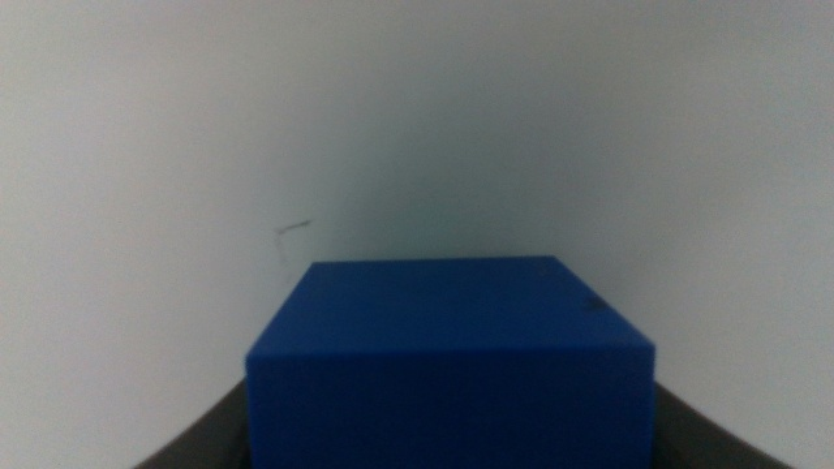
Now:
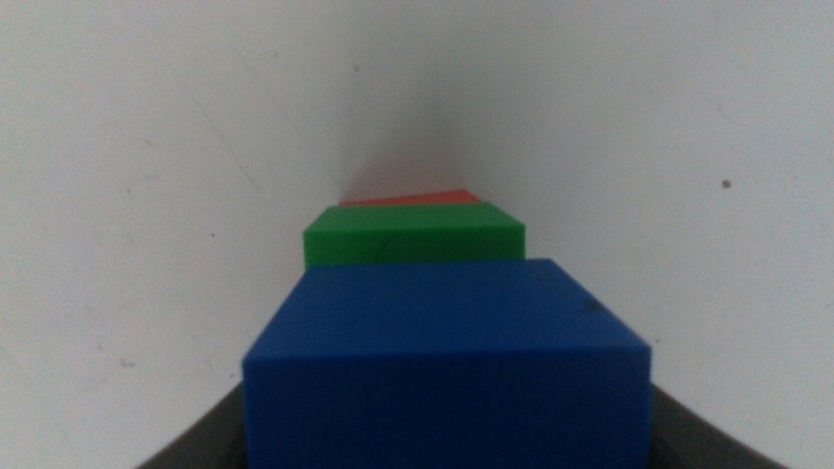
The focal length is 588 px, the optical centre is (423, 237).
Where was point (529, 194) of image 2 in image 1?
out of view
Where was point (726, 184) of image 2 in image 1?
out of view
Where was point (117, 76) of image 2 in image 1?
out of view
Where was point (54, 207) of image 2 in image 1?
out of view
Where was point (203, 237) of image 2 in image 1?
out of view
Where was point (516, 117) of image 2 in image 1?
out of view
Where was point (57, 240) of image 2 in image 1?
out of view
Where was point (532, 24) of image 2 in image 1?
out of view
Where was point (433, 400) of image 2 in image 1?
moved
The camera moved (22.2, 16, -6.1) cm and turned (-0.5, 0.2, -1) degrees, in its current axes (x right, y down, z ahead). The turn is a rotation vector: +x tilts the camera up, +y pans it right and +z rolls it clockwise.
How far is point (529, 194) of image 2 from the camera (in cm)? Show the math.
In image 1: out of view, so can't triangulate
Estimated depth ≈ 22.9 cm
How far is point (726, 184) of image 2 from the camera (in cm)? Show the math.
In image 1: out of view, so can't triangulate
Estimated depth ≈ 23.0 cm
